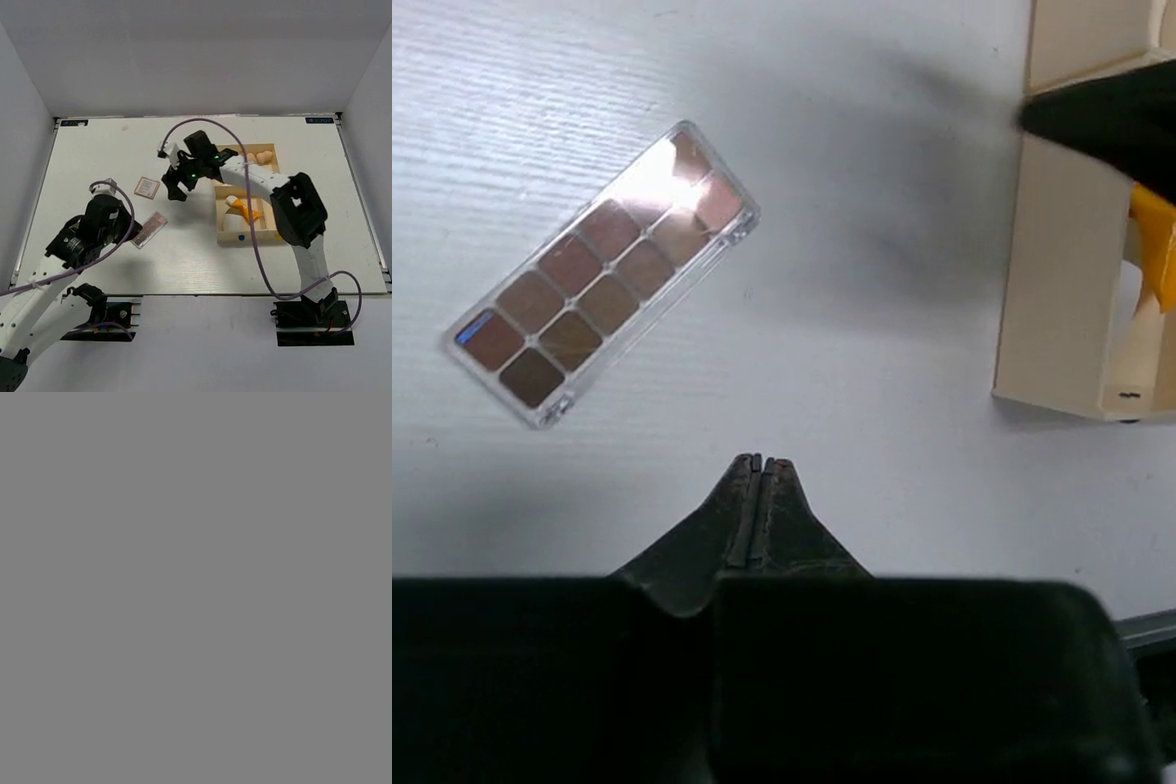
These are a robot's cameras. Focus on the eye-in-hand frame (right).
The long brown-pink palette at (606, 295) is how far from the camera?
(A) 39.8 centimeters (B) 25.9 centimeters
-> B
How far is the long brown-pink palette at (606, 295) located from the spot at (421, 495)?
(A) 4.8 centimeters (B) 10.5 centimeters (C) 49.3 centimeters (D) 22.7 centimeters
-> B
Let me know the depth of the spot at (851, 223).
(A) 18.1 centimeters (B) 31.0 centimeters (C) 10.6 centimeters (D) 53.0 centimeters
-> B
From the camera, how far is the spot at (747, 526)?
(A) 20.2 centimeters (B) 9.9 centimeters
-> B
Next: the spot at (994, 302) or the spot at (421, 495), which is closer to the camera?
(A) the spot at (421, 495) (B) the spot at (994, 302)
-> A
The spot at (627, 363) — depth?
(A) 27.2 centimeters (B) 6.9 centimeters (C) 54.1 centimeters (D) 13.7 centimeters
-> A
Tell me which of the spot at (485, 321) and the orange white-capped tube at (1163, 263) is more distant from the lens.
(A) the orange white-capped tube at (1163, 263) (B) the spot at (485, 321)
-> A
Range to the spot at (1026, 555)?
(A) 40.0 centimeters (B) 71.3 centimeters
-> A
